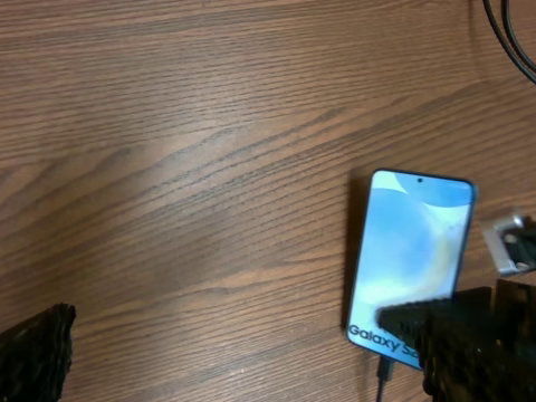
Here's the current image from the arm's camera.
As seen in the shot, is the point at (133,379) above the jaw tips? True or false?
False.
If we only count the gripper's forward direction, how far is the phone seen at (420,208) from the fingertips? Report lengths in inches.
7.0 in or so.
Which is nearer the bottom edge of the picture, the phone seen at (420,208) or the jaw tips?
The jaw tips are closer to the bottom edge than the phone seen at (420,208).
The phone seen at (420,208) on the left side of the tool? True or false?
false
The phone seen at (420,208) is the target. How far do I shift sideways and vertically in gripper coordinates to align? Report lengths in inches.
It's 5.1 in to the right and 2.2 in down.
